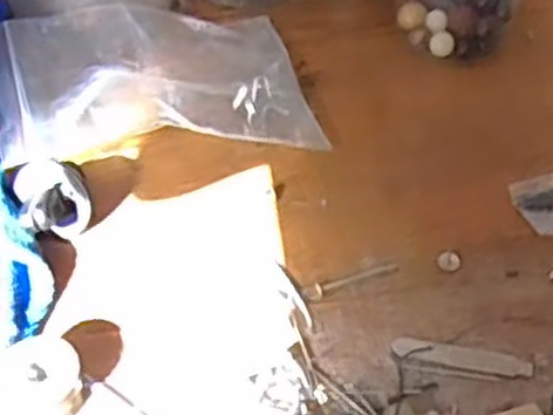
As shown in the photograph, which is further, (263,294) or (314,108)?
(314,108)

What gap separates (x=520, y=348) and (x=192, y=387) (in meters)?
0.130

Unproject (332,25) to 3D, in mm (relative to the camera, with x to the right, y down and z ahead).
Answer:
(31, -101, 505)

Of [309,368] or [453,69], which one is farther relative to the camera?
[453,69]

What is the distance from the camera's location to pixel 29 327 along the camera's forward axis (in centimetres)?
35.6

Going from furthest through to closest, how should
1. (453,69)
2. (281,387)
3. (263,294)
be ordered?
(453,69), (263,294), (281,387)

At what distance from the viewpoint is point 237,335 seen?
0.362 m

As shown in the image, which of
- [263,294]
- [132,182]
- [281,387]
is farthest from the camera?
[132,182]

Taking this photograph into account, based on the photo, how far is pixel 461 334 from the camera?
1.191 feet

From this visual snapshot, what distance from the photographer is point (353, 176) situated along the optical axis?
42.6cm

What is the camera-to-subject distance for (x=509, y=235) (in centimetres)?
40.1

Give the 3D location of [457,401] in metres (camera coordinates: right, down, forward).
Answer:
(0.069, 0.074, 0.344)

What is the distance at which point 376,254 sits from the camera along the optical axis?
39.3cm

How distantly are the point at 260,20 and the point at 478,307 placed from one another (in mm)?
208

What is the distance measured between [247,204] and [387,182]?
0.067 meters

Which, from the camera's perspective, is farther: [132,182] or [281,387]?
[132,182]

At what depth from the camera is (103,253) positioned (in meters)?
0.390

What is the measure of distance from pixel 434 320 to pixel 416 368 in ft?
0.086

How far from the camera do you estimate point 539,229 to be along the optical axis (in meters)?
0.398

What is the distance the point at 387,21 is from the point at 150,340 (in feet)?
0.786

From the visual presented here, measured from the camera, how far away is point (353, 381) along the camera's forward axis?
34.6cm

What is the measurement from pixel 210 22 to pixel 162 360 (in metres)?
0.202

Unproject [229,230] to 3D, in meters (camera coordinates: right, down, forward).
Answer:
(-0.021, 0.010, 0.402)
